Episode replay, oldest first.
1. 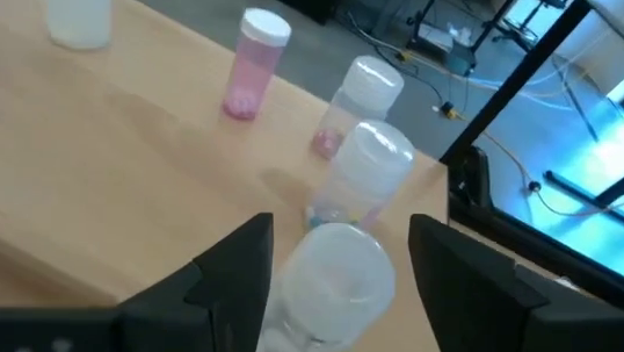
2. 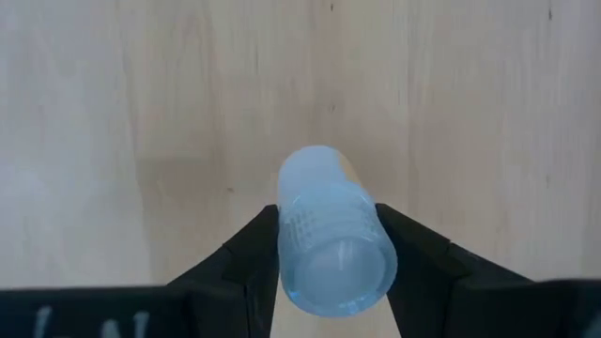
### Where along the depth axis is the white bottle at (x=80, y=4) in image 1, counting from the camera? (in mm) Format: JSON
{"result_mm": 209}

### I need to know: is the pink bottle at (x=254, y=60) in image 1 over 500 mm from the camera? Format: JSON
{"result": false}

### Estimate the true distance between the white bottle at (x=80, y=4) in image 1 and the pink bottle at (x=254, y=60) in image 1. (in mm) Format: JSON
{"result_mm": 103}

